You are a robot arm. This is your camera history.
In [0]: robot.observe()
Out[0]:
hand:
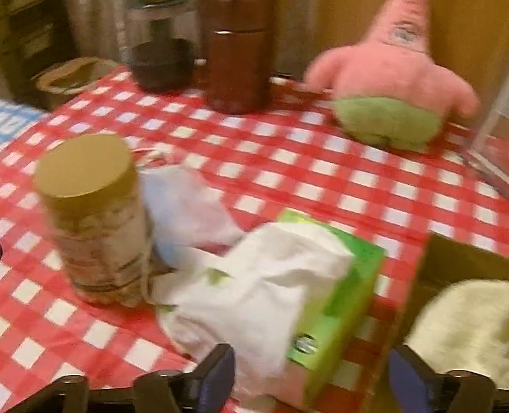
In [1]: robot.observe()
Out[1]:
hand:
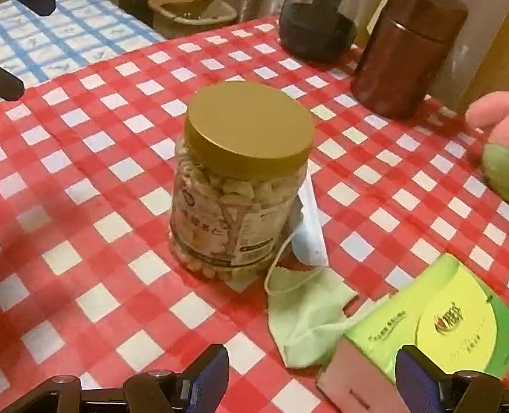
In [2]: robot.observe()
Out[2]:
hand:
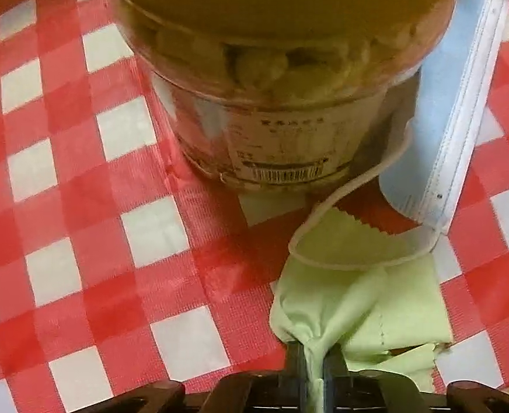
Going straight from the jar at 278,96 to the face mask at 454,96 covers 0.137 meters.
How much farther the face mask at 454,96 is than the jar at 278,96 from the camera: 0.096 meters.
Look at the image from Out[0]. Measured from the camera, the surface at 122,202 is 0.359 meters away.
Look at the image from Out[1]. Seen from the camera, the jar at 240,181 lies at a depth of 0.293 meters.
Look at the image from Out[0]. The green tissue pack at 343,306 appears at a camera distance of 0.302 meters.
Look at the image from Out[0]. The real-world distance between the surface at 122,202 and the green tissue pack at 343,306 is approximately 0.199 meters.
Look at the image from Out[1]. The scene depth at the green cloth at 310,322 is 0.331 meters.
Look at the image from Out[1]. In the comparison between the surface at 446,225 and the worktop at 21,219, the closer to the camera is the worktop at 21,219.
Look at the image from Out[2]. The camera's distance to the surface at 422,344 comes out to 0.163 meters.
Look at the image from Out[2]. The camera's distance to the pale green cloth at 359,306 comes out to 0.167 meters.
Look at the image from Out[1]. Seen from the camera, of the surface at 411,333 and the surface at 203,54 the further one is the surface at 203,54.
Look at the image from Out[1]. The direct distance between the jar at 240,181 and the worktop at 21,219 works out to 0.223 meters.
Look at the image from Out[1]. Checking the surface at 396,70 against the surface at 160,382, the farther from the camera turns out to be the surface at 396,70.
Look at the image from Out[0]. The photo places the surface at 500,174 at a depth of 0.527 meters.
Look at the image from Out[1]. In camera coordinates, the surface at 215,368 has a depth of 0.123 meters.
